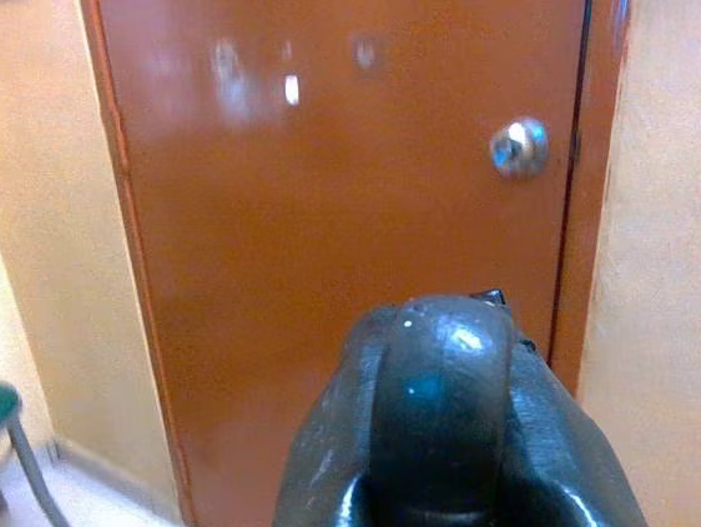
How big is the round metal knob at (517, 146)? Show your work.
Physical span: about 6.4 cm
Opposite edges: (489, 146), (546, 146)
Span in pixels = 546 - 489 = 57 px
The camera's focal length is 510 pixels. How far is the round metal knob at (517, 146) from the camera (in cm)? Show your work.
Depth = focal length * physical span / span in pixels = 510 * 6.4 / 57 = 57.3 cm
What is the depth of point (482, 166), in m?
0.59
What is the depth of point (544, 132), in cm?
54.8
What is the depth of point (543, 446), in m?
0.06
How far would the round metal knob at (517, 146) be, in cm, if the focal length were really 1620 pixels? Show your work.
Depth = focal length * physical span / span in pixels = 1620 * 6.4 / 57 = 181.9 cm
